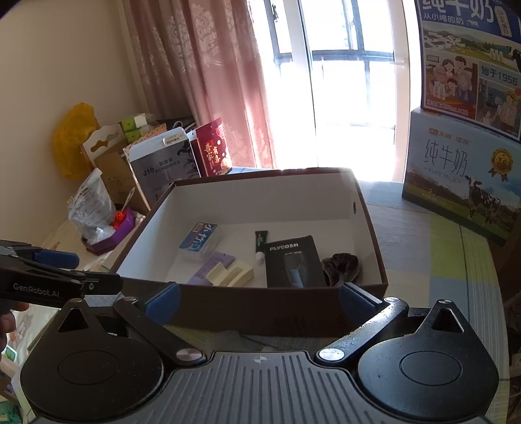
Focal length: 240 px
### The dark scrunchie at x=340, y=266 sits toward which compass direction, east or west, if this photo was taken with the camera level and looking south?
West.

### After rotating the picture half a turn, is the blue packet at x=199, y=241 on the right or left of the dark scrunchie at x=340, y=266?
Right.

